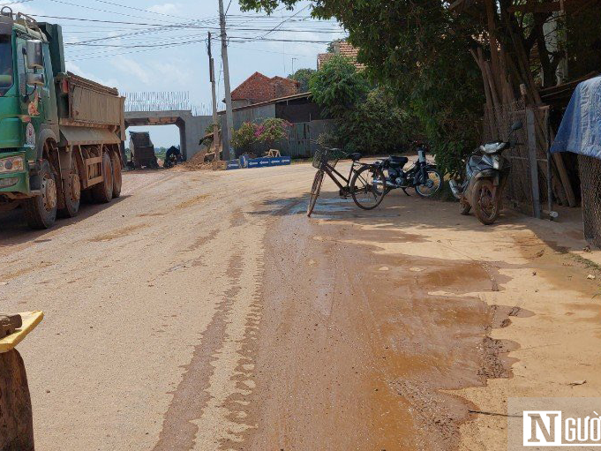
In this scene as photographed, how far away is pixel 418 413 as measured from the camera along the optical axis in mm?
4256

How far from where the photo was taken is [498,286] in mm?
7259

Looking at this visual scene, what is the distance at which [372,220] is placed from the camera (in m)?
12.2

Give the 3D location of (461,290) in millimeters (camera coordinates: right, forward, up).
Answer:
(1450, 7096, -594)

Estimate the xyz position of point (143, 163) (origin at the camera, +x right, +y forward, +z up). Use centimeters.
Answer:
(-844, 3934, 332)

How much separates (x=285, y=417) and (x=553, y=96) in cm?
1046

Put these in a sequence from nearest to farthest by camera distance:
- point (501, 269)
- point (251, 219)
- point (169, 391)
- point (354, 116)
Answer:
point (169, 391)
point (501, 269)
point (251, 219)
point (354, 116)

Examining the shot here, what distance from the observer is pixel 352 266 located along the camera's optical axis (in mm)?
8320

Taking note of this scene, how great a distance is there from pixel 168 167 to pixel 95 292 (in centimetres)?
3285

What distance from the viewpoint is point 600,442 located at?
13.0 feet

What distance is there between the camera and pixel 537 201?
37.2ft

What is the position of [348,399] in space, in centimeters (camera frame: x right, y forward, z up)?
(27, 443, -101)

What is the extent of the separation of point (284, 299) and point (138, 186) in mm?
16852

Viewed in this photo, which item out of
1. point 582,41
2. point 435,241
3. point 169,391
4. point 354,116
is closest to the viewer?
point 169,391

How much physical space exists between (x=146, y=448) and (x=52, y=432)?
1.92 feet

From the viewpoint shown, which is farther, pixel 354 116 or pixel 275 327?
pixel 354 116

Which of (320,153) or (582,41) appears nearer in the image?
(320,153)

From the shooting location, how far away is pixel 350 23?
14.6m

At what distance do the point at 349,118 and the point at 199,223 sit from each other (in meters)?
23.7

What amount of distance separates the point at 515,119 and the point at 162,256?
6092mm

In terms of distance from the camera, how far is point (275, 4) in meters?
15.1

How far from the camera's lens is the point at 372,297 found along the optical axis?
22.5 feet

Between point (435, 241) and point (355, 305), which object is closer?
point (355, 305)
